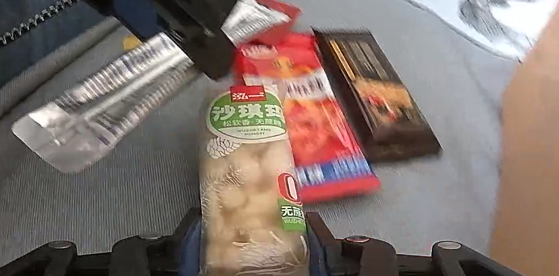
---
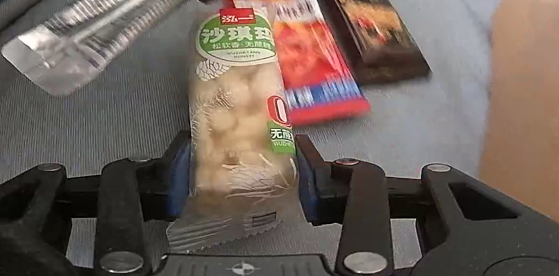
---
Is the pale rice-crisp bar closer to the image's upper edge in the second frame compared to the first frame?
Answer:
yes
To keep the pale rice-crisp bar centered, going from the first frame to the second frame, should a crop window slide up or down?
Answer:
up
